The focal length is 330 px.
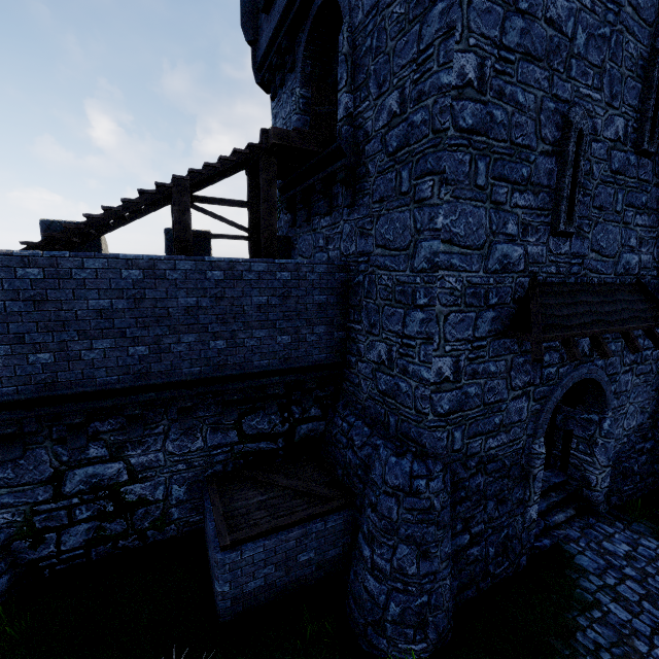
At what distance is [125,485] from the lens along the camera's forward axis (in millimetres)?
7281

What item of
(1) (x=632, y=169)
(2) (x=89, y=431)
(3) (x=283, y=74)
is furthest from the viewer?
(3) (x=283, y=74)

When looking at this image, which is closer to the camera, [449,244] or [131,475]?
[449,244]

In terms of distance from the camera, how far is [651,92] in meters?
7.45

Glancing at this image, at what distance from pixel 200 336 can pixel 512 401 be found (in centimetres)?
685

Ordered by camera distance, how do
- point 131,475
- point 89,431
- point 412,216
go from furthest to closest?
point 131,475 → point 89,431 → point 412,216

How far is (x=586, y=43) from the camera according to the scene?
6.38 m

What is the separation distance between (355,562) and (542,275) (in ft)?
22.9

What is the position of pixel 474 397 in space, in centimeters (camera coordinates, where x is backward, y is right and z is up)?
(-655, 288, -136)

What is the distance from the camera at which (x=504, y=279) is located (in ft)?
21.0

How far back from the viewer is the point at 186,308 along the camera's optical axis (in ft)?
22.4

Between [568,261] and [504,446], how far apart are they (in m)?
4.32

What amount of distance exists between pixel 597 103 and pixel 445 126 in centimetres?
413

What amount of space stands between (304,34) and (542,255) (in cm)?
927

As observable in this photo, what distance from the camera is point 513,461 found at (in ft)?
24.3

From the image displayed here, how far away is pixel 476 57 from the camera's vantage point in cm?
527

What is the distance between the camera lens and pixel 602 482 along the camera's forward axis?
9258 millimetres

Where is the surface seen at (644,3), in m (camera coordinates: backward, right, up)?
(-6.98, 6.67, 6.91)

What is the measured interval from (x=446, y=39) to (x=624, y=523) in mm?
12255

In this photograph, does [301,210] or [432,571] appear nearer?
[432,571]

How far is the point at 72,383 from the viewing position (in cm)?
614

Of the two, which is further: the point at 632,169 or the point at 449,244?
the point at 632,169

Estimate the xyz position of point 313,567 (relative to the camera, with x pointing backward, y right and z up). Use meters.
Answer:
(-6.95, -0.34, -5.02)
